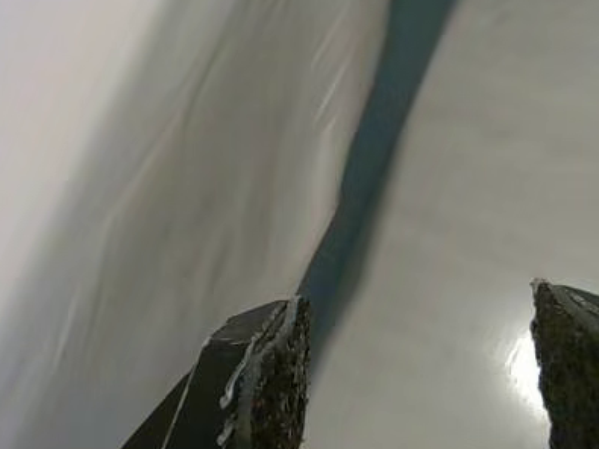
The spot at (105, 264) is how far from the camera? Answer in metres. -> Around 0.361 m
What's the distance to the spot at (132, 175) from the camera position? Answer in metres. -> Around 0.362 m
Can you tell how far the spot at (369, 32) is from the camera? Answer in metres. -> Around 0.517 m
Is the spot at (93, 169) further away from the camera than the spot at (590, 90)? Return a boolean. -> False
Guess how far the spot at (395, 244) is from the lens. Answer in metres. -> Around 0.803 m
